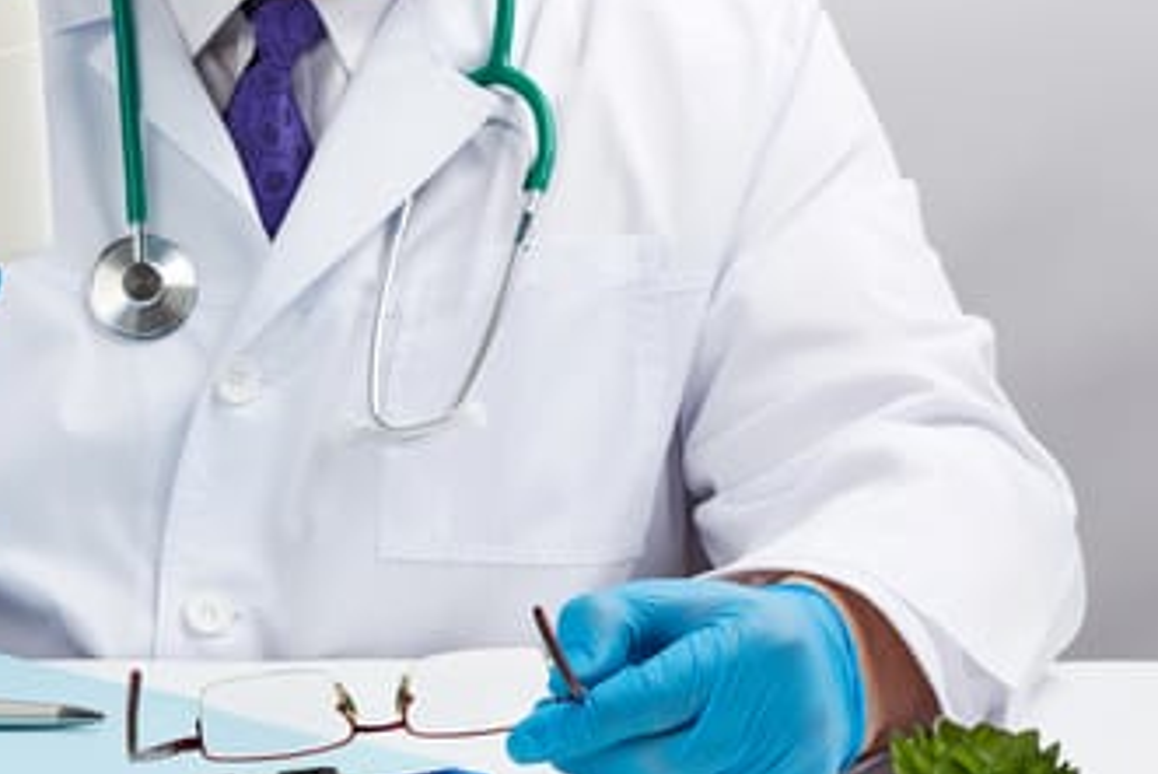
<question>Could you tell me how long the eyeglasses is in the real world? [metres]</question>
<answer>0.14</answer>
<question>Compute the norm of the vector from the blue clipboard at (12, 768) to the eyeglasses at (334, 709). [metres]</question>
<answer>0.14</answer>
